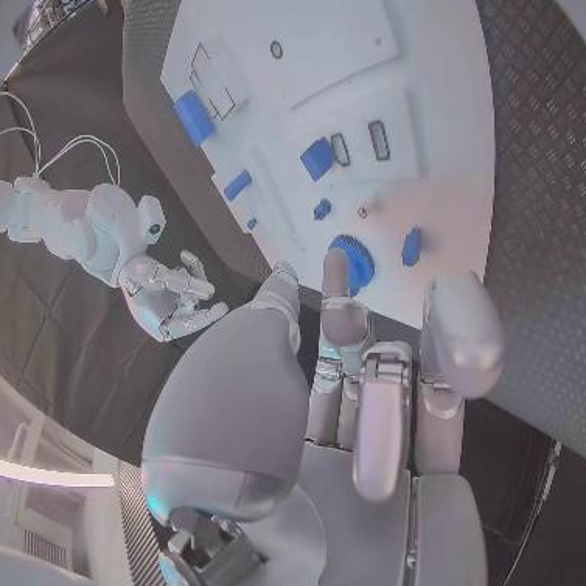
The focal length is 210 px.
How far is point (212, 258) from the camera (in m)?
1.06
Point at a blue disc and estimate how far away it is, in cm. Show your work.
Position in the image: (361, 263)
Opposite edges: (343, 236), (365, 285)
Size in the image = √((365 - 343)² + (285 - 236)²) = 54 px
True size ≈ 5.5 cm
Depth = focal length · true size / size in the image = 210 · 5.5 / 54 = 21.4 cm
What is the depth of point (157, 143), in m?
0.41
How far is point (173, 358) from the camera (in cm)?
106.9
